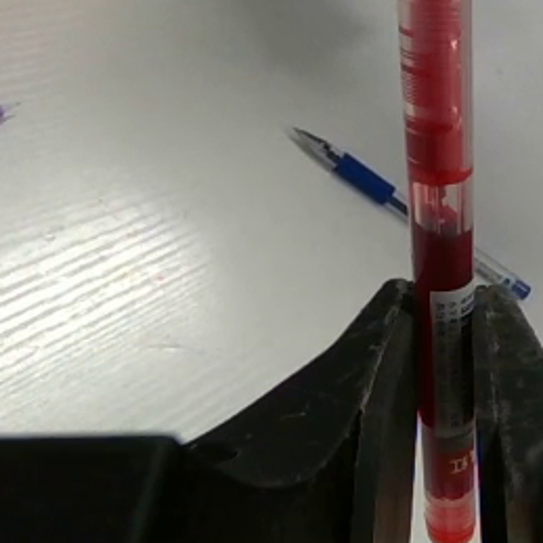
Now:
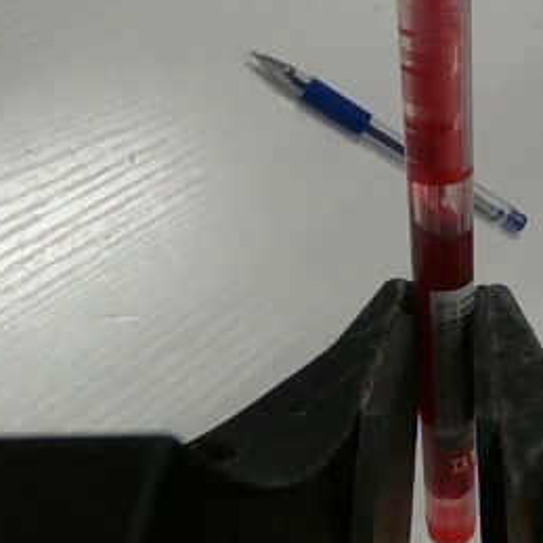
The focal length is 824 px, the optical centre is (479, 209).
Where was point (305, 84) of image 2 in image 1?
[338, 158]
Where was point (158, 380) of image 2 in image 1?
[195, 405]
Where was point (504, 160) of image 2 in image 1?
[512, 235]
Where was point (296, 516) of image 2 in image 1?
on the gripper
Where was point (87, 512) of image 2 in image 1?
on the gripper
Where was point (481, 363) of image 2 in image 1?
on the gripper
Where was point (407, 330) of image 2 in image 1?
on the gripper
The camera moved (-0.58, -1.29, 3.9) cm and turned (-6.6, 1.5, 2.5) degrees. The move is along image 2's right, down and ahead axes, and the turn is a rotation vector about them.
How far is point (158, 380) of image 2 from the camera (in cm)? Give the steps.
In image 1: (195, 405)
Lens distortion: small
Without the rotation = (195, 405) rotated by (6.6, -1.5, -2.5) degrees = (184, 321)
Parallax in y = 321 - 380 = -59 px
Pixels from centre = 321 - 209 = 112 px
Depth = (focal length * move down - pixels from centre * move ahead) / parallax = (824 * (-1.29) - 112 * 3.9) / (-59) = (-1062.96 - 436.8) / (-59) = -1499.76 / (-59) = 25.4 cm
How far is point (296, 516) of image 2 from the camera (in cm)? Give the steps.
In image 1: it moves with the camera, so can't triangulate
Depth by eye ≈ 5.5 cm
